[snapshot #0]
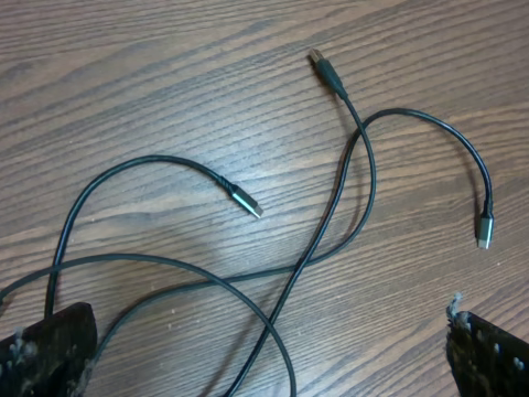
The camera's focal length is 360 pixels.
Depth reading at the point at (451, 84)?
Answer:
The point at (451, 84) sits about 12.8 inches away.
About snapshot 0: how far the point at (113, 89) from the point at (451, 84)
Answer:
About 11.5 inches, straight-line.
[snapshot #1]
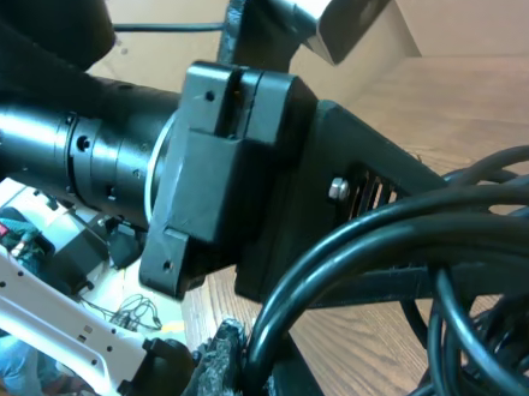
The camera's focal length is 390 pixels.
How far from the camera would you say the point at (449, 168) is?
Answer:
23.8 inches or so.
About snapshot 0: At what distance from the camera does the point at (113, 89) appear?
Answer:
Depth: 10.7 inches.
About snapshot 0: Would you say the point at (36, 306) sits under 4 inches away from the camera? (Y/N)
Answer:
N
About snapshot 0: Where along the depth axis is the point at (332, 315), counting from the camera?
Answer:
About 11.2 inches.
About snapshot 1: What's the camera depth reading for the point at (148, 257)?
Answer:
It's 4.1 inches away.
